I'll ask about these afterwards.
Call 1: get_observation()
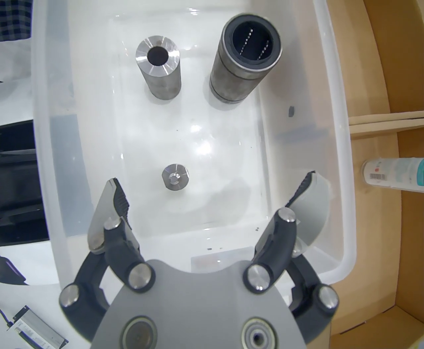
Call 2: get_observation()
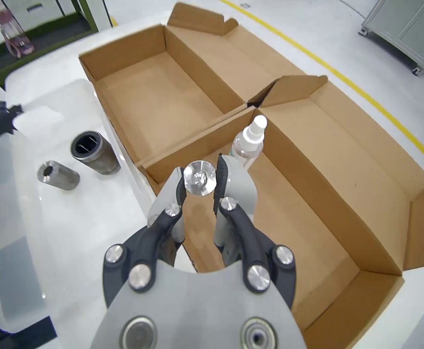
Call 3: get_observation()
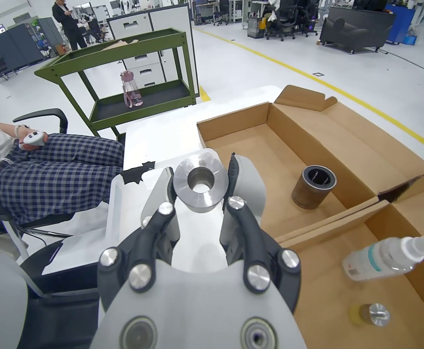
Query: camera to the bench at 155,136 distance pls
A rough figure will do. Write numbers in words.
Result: fifty-one centimetres
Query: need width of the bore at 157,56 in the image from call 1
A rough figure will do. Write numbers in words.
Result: two centimetres
